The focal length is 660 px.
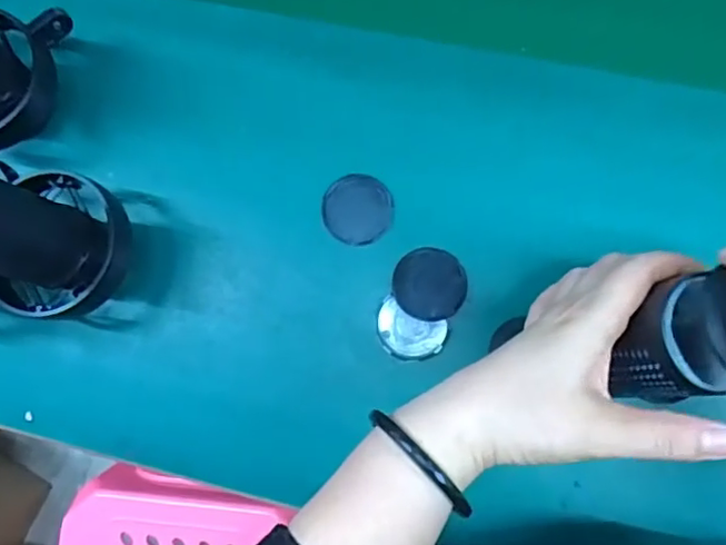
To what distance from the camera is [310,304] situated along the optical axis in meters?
0.473

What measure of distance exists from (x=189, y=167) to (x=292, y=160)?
0.267ft

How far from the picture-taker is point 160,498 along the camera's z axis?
0.760 m

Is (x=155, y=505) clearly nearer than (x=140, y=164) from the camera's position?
No

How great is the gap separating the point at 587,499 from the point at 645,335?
18.6 cm

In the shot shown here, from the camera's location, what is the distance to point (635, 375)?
0.293 meters

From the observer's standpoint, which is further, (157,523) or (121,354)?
(157,523)

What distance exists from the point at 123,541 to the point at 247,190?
18.96 inches

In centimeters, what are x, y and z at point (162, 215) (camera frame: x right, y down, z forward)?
(-15.2, -4.3, 49.9)

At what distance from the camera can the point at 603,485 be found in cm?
43.4

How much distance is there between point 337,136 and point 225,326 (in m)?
0.164

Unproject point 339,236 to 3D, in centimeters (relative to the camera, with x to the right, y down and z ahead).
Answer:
(-1.7, -2.6, 47.6)

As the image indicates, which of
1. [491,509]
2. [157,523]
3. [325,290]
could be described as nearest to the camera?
[491,509]

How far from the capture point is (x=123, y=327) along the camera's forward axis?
49.1cm

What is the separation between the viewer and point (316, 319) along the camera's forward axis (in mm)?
470

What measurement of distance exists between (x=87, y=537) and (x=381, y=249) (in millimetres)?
534

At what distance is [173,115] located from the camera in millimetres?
512

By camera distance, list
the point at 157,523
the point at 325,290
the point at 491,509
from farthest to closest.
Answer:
the point at 157,523 → the point at 325,290 → the point at 491,509

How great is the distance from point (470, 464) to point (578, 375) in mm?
59

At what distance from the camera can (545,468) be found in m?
0.442

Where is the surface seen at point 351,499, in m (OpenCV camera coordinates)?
(-0.005, 0.095, 0.274)

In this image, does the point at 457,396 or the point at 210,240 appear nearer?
the point at 457,396

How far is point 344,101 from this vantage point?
495mm
